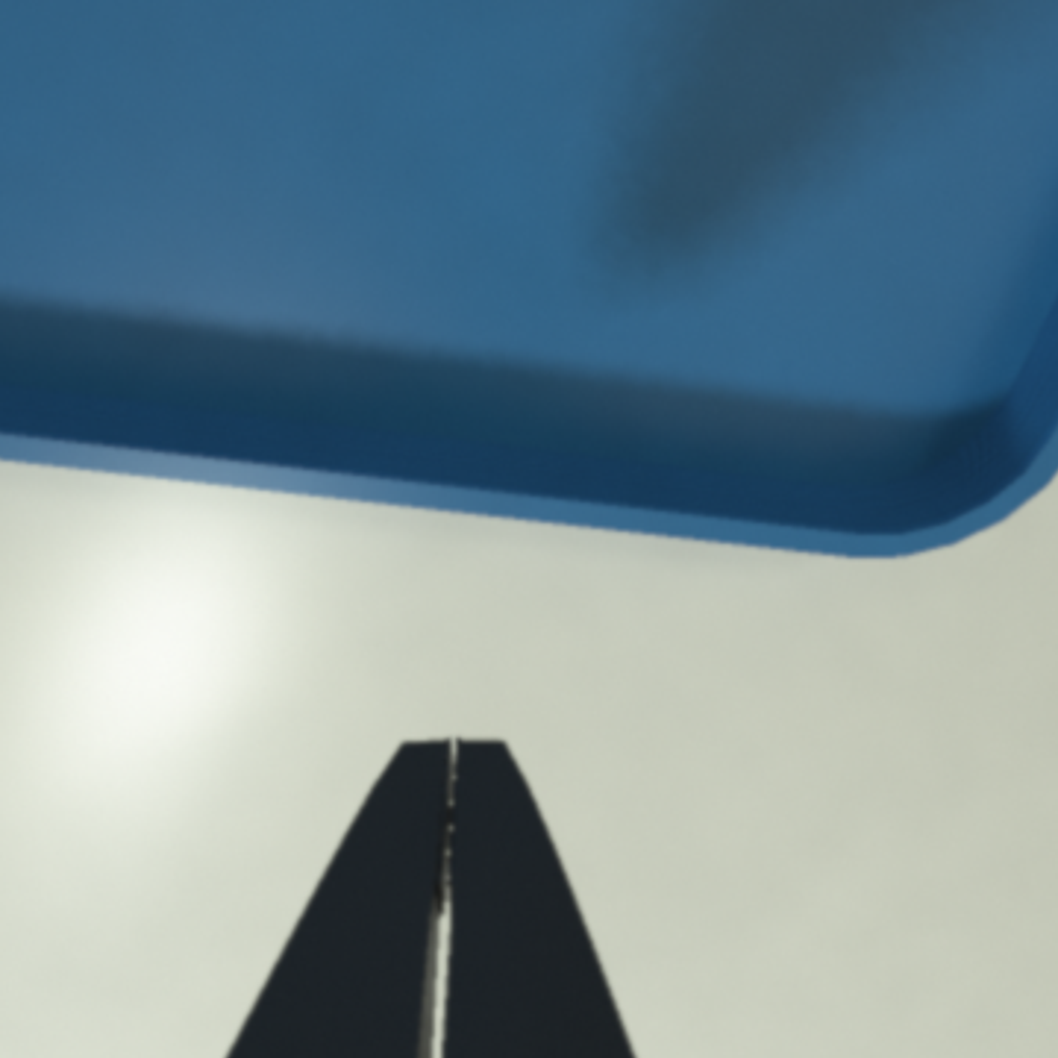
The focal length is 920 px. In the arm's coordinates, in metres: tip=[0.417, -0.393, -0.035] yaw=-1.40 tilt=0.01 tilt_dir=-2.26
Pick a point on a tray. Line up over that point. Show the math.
Tray: pixel (445, 89)
Where the gripper would land: (465, 522)
Gap right in the picture ≈ -0.001 m
Gap up in the picture ≈ 0.085 m
Picture right, in the arm's axes = (cos(yaw), sin(yaw)) = (cos(-1.40), sin(-1.40)) = (0.170, -0.985)
Picture up, in the arm's axes = (-sin(yaw), cos(yaw)) = (0.985, 0.170)
Move = gap right × picture right + gap up × picture up = -0.001 × (0.170, -0.985) + 0.085 × (0.985, 0.170) = (0.084, 0.015) m
Goal = tip + move = (0.417, -0.393) + (0.084, 0.015) = (0.501, -0.378) m
Length of the move = √(0.084² + 0.015²) = 0.085 m
Already lined up (within 0.02 m)? 0.085 ≥ 0.02, so no
